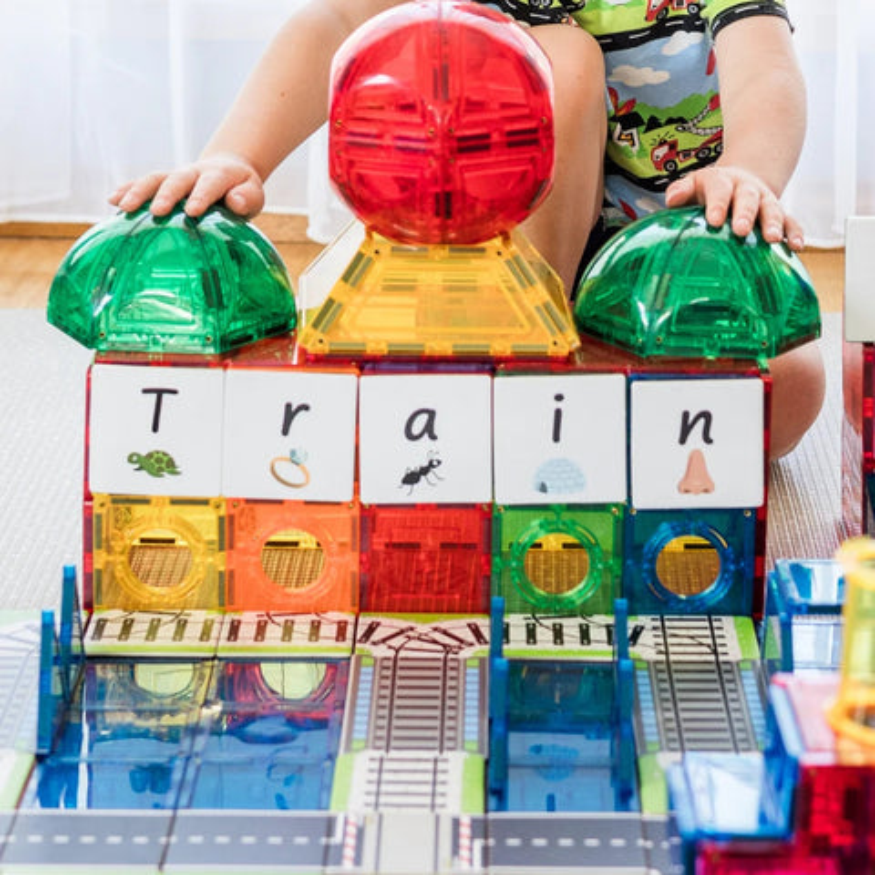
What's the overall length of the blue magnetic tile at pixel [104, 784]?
Approximately 0.07m.
